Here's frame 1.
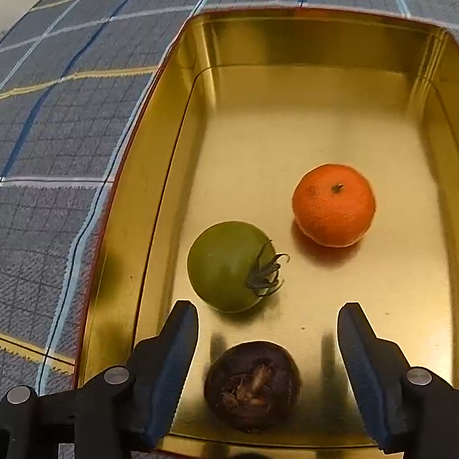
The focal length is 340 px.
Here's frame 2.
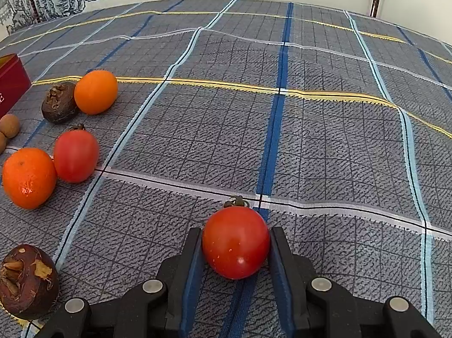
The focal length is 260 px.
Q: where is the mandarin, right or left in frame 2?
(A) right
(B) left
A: (B)
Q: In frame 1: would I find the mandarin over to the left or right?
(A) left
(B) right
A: (B)
